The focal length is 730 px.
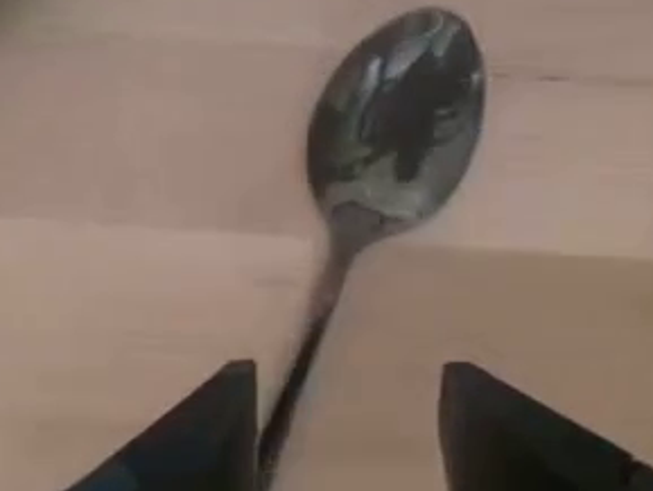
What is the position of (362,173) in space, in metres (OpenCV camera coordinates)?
(0.008, -0.017, 0.175)

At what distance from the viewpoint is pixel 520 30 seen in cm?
18.5

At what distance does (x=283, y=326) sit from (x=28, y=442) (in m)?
0.064

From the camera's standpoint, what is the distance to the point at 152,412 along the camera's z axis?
0.543ft

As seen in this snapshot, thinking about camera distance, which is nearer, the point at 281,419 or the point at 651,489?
the point at 651,489

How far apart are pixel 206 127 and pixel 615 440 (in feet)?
0.400

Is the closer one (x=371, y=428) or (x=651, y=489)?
(x=651, y=489)

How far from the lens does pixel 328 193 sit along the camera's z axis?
0.175 m

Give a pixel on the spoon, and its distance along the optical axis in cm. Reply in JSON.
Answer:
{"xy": [392, 118], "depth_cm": 17.2}

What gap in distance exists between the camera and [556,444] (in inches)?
2.91

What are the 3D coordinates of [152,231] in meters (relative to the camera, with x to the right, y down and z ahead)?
(-0.041, -0.003, 0.170)

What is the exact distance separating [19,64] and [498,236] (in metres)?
0.121

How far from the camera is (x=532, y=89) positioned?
0.603ft

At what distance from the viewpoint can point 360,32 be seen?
0.594 ft

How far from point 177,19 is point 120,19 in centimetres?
1.4

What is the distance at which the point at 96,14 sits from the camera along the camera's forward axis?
0.175 meters

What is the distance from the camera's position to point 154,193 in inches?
6.75
